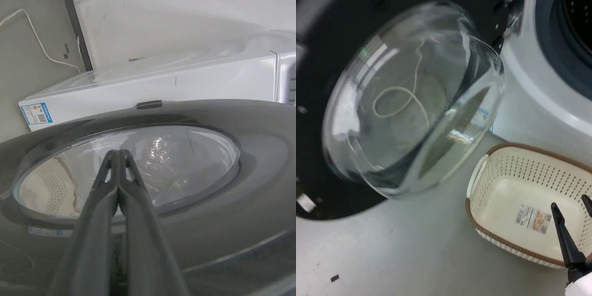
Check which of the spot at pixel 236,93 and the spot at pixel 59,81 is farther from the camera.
The spot at pixel 59,81
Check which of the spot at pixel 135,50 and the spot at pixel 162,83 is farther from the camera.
The spot at pixel 135,50
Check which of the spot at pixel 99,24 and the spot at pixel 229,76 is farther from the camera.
The spot at pixel 99,24
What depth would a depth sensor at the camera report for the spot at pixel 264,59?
Approximately 52.3 cm
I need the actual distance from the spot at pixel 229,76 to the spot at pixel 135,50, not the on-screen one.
Approximately 61.1 cm
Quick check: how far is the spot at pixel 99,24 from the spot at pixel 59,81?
Approximately 39.3 cm
